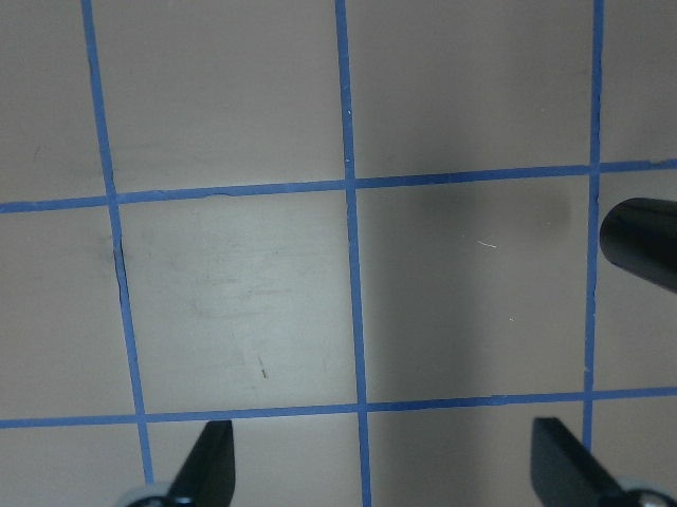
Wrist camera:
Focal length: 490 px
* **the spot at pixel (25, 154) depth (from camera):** 49 cm
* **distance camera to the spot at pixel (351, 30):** 46 cm
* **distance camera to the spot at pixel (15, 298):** 51 cm
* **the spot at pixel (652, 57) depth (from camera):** 46 cm
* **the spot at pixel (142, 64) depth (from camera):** 47 cm
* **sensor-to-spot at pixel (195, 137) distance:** 48 cm
